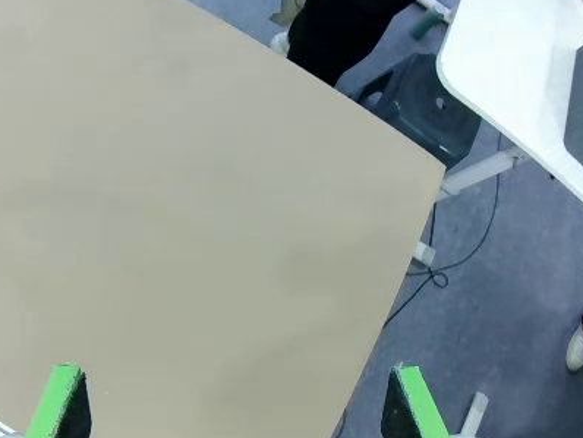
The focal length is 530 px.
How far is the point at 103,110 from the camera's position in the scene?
62.8cm

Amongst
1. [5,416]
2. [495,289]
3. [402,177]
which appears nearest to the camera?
[5,416]

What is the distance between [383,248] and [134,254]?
1.085 ft

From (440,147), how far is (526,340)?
3.195 feet

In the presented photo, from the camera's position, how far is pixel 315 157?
712 millimetres

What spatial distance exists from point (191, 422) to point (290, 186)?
0.32m

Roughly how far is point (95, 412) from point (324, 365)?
28.8 cm

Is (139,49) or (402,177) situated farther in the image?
(402,177)

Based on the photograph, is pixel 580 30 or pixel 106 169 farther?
pixel 580 30

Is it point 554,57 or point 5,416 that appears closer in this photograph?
point 5,416

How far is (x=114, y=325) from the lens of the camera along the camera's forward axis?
1.905 feet

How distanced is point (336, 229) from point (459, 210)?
1.30 meters

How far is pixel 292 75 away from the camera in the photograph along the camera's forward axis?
0.73 m

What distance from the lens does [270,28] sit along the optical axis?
176.5 centimetres

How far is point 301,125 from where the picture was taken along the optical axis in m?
0.71

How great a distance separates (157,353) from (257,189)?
240 mm

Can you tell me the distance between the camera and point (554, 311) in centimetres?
195.1

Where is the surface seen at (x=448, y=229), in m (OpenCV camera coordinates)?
(0.566, 0.035, 1.844)

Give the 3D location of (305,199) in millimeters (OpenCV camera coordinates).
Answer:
(19, -25, 693)

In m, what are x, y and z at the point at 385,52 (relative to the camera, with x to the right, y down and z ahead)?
(0.364, -0.628, 1.916)

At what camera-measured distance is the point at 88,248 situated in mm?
588

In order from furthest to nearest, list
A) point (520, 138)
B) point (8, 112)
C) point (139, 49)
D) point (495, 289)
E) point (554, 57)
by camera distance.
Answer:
1. point (495, 289)
2. point (554, 57)
3. point (520, 138)
4. point (139, 49)
5. point (8, 112)

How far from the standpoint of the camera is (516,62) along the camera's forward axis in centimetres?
90.0
